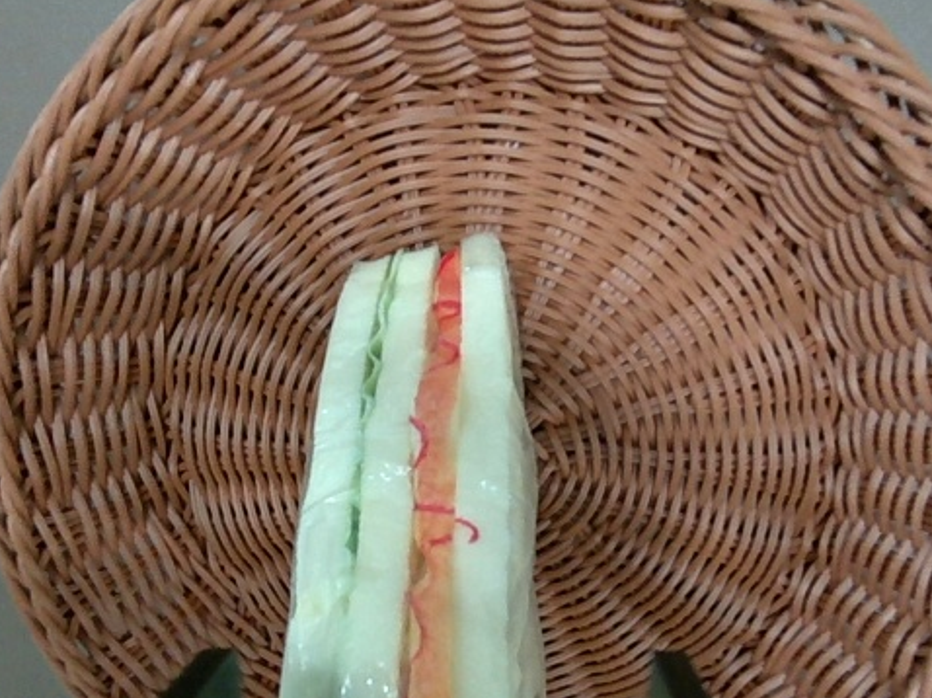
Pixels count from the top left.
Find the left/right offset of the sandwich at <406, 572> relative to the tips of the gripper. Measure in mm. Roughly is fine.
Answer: left by 10 mm
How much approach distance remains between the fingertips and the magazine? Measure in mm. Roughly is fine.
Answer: no magazine in view
